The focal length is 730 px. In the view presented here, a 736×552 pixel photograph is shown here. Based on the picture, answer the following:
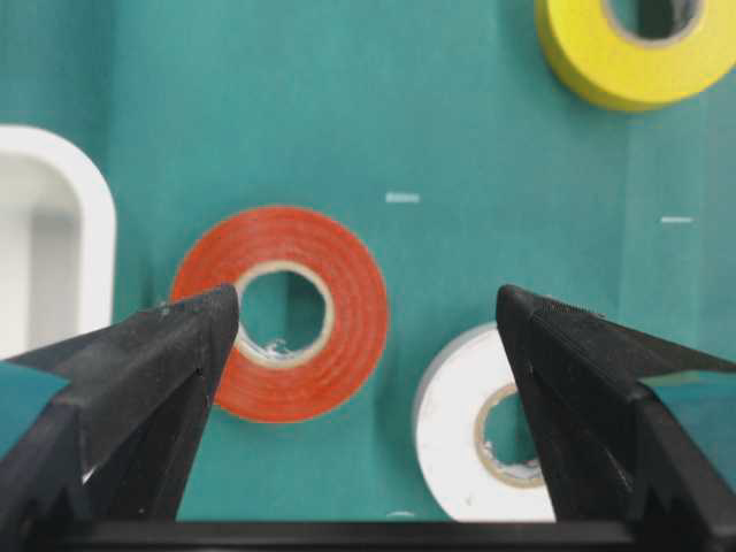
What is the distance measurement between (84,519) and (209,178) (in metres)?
0.187

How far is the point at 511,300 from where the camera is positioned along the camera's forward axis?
15.3 cm

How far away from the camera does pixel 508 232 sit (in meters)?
0.274

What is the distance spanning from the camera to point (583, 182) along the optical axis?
10.84 inches

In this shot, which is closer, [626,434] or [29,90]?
[626,434]

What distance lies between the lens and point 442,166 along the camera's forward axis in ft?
0.896

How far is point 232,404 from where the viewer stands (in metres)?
0.250

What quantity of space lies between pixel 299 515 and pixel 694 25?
8.88 inches

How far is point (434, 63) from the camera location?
274 millimetres

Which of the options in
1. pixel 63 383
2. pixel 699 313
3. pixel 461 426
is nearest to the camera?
pixel 63 383

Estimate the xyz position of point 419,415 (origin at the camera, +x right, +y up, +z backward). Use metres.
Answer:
(0.022, -0.050, -0.253)

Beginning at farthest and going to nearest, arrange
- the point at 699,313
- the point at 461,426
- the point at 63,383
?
1. the point at 699,313
2. the point at 461,426
3. the point at 63,383

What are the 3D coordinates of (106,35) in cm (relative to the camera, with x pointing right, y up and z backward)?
(-9.2, 8.8, -27.0)

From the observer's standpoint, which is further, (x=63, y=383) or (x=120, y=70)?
(x=120, y=70)

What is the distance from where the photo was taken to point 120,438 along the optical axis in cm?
10.5

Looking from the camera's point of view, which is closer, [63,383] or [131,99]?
[63,383]

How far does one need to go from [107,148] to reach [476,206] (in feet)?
0.453

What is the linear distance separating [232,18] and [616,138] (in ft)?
0.495

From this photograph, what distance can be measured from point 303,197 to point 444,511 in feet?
0.419

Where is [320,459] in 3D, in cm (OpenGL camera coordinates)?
(-1.3, -6.9, -26.9)

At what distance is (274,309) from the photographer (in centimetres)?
26.8

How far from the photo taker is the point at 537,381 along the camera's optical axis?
142 millimetres

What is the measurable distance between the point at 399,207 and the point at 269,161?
0.167 ft
